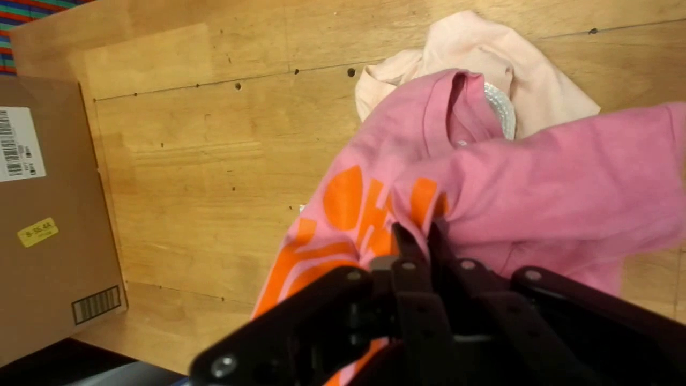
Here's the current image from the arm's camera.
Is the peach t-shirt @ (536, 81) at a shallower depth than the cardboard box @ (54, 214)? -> Yep
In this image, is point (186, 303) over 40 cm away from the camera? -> Yep
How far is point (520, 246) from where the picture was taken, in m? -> About 0.171 m
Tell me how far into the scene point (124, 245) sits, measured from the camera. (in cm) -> About 66.5 cm
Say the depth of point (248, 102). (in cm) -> About 49.6 cm
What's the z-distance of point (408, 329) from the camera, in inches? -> About 3.5 in
